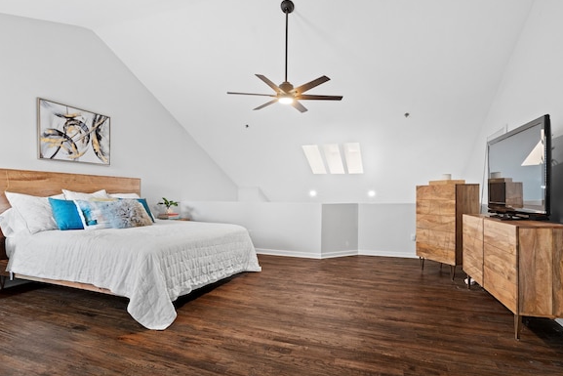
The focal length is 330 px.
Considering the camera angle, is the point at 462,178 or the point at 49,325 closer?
the point at 49,325

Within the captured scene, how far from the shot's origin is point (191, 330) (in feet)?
7.75

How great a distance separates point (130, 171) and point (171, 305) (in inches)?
117

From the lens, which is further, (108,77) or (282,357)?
(108,77)

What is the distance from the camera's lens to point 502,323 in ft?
8.28

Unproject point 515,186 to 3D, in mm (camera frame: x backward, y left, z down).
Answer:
(-2787, -1985, -17)

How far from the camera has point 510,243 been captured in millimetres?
2297

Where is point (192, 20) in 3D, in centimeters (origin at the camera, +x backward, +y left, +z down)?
(-396, 108, -204)

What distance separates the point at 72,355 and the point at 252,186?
209 inches

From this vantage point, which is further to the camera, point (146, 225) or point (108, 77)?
point (108, 77)

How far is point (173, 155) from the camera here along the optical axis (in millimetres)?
5768

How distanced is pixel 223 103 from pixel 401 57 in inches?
107

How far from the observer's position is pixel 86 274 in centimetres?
269

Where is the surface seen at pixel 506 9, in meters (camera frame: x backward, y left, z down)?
(-3.28, -2.25, -1.78)

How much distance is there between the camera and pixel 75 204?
3.40 m

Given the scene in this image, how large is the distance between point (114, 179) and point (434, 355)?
425cm

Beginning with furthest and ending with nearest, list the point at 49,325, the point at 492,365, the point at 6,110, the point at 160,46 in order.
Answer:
the point at 160,46 → the point at 6,110 → the point at 49,325 → the point at 492,365

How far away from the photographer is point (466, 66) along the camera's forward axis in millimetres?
3908

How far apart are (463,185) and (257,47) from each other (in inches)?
119

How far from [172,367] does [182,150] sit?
15.1ft

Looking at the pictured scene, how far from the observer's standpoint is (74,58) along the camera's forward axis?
13.3ft

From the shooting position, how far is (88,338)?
223 centimetres

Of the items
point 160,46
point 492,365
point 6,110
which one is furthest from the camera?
point 160,46
